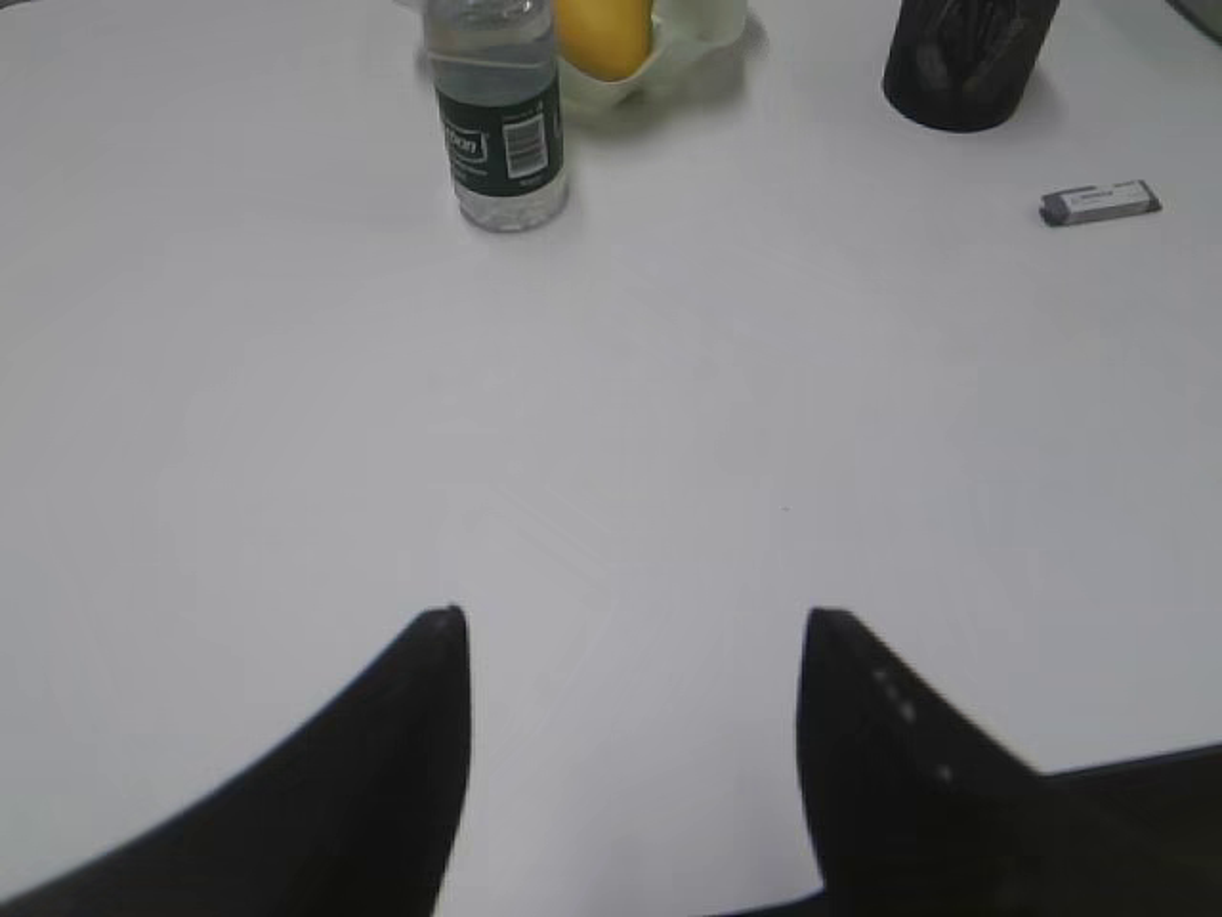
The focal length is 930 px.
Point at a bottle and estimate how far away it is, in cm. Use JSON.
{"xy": [489, 46], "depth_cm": 39.1}
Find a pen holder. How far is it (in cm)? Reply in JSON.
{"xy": [961, 62], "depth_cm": 49.6}
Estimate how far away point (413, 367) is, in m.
0.42
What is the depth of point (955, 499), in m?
0.38
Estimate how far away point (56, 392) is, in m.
0.41
